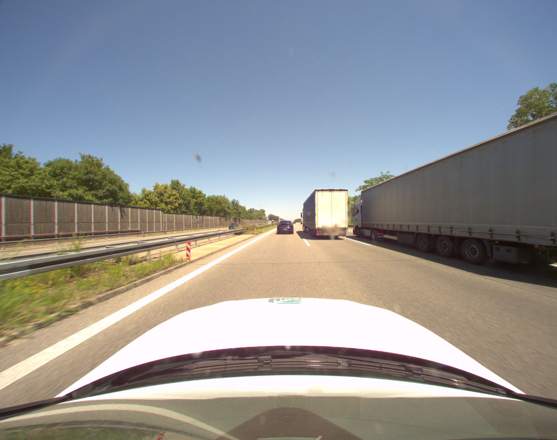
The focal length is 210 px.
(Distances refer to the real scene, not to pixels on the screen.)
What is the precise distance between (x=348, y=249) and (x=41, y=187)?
3403 centimetres

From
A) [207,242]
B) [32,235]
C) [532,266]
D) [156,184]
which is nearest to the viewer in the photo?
[532,266]

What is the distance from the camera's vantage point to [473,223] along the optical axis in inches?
280

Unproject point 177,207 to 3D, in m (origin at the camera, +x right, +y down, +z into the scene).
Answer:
(-24.66, -2.74, 49.01)

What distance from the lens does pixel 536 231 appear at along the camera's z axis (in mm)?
5251

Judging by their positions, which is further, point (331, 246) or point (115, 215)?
point (115, 215)

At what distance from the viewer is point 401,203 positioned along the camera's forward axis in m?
11.6

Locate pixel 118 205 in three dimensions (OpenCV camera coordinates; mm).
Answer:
(-24138, -1905, 30716)

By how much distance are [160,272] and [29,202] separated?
2513 centimetres

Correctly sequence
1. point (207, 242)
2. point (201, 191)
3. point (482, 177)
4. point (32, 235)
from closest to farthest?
point (482, 177) → point (207, 242) → point (32, 235) → point (201, 191)

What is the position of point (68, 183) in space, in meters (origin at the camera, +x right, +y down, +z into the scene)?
(-26.40, -4.27, 25.66)

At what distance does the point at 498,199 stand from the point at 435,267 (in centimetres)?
271

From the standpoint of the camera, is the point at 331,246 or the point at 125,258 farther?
the point at 331,246

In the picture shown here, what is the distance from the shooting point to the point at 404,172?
36.8 feet

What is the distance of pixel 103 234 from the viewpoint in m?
27.7

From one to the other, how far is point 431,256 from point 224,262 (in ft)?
27.0

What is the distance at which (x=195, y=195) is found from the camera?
2327 inches

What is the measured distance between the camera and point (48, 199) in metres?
24.7

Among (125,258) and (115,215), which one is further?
(115,215)

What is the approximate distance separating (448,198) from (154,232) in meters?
40.1

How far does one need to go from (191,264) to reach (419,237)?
10185mm

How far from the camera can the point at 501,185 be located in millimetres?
6108

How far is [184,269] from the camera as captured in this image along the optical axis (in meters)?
6.69
